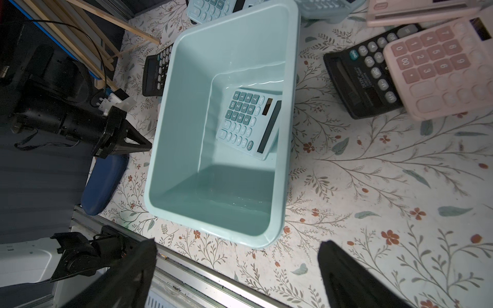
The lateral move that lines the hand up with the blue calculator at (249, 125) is 0.018 meters right.
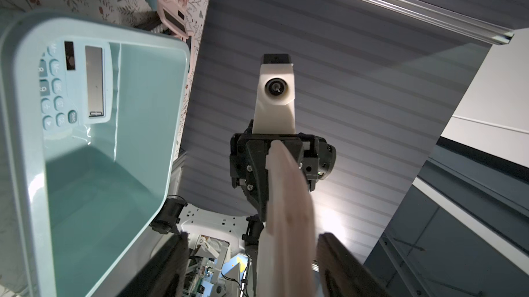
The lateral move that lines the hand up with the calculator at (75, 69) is 0.221 meters left.
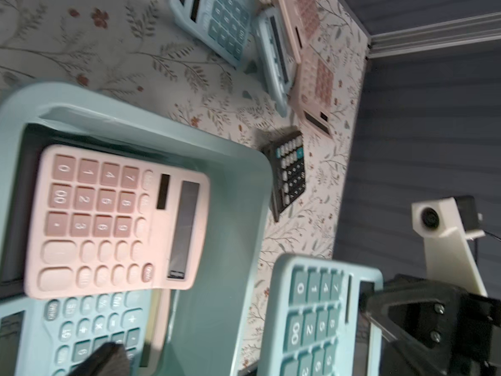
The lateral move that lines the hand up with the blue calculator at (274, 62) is 0.031 meters right.
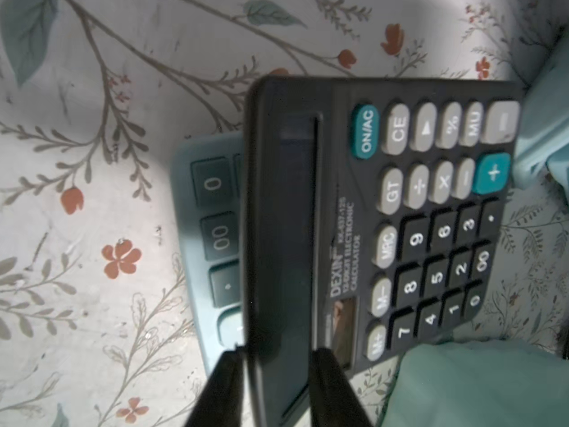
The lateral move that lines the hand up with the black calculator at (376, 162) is 0.038 meters right.
